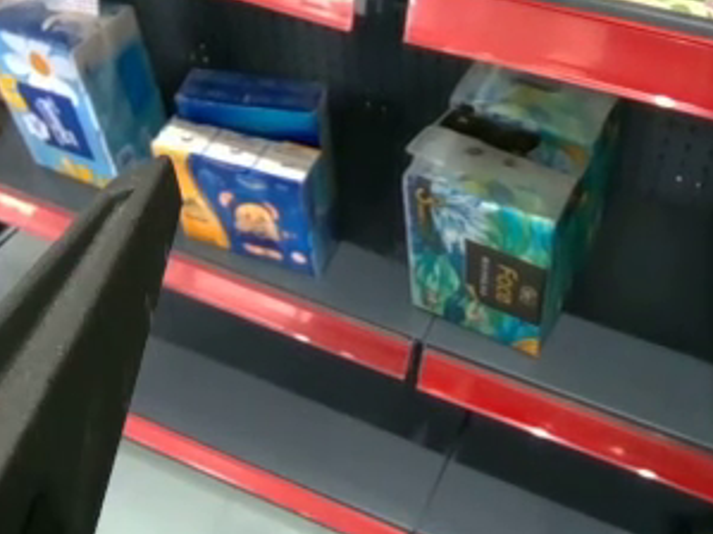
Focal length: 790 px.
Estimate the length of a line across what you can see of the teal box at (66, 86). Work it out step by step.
True size ≈ 14.0 cm
Opposite edges: (12, 112), (144, 51)
Size in the image = √((144 - 12)² + (112 - 51)²) = 145 px
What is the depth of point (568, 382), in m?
0.663
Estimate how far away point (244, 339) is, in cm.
102.2
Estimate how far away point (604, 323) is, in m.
0.707
